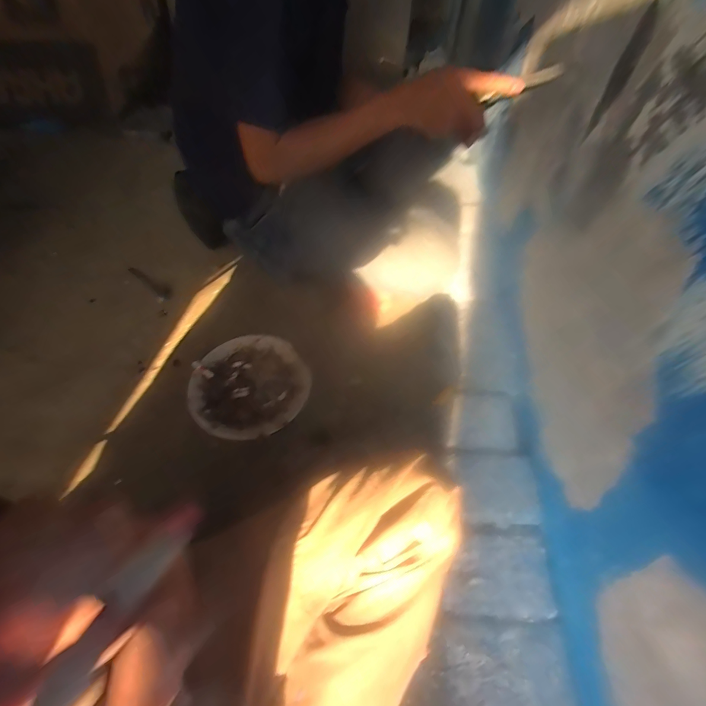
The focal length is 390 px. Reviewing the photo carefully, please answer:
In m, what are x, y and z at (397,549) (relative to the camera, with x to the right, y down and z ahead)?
(0.041, 0.183, 0.362)

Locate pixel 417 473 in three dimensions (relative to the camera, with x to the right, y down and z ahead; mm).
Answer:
(64, 120, 389)

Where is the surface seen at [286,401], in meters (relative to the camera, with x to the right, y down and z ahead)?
(-0.107, 0.079, 0.629)

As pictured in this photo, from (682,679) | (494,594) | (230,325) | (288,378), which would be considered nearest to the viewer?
(682,679)

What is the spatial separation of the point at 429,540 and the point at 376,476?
7.6 centimetres

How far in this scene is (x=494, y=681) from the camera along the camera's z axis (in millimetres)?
441

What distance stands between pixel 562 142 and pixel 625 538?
1.868 ft

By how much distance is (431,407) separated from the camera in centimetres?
64.9

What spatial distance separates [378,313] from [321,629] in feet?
1.676

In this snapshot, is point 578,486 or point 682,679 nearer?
point 682,679

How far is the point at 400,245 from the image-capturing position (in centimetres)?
67.9

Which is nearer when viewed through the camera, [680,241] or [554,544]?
[680,241]

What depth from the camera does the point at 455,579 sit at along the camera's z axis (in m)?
0.496

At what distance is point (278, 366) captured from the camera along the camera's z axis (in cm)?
66.8

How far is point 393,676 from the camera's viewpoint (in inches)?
14.15

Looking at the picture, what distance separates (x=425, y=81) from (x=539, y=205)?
280 mm

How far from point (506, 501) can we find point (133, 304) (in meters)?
0.753

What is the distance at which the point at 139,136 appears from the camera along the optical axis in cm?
111.0

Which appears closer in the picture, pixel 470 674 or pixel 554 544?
pixel 470 674

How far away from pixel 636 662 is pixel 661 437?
20.9 cm

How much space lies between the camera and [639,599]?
14.46 inches

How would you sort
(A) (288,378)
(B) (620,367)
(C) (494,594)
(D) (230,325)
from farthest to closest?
(D) (230,325), (A) (288,378), (C) (494,594), (B) (620,367)

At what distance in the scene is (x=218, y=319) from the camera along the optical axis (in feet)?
2.446
